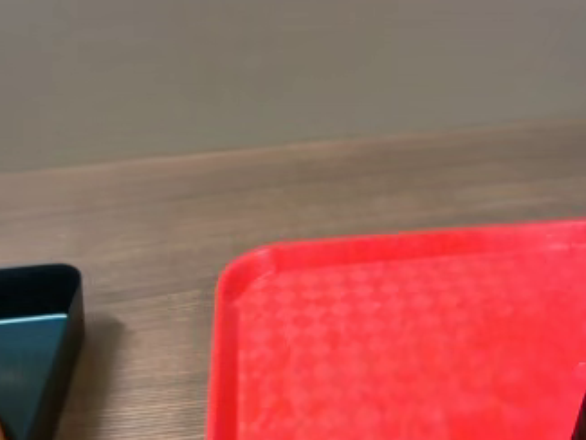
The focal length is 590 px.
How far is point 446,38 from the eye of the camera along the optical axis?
588 millimetres

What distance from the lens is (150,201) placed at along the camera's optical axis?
53.4cm

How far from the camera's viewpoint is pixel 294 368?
1.114ft

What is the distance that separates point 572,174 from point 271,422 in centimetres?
37.7

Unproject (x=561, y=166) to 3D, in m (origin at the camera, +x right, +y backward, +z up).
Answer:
(0.250, -0.547, 0.050)

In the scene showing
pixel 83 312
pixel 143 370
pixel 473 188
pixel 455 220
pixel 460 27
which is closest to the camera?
pixel 143 370

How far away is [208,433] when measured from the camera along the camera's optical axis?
0.284 m

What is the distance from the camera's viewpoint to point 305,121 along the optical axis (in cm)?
61.8

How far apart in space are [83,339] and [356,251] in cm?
19.4

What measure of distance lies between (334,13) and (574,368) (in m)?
0.385

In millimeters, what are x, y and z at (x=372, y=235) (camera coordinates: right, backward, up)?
(62, -463, -12)

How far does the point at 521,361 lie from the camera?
33.5cm

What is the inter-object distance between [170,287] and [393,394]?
7.06 inches

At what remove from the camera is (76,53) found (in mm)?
554

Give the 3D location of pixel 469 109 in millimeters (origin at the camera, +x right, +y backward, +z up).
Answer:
(190, -632, 119)

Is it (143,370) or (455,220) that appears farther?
(455,220)

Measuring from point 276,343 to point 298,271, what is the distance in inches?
2.97

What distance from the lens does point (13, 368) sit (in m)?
0.347

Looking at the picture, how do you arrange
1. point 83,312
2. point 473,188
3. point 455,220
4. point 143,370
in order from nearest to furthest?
point 143,370 → point 83,312 → point 455,220 → point 473,188

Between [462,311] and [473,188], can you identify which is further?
[473,188]

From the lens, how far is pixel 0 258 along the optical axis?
46.3 cm

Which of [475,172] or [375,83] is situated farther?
[375,83]

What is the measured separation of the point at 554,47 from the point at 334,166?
0.265 meters
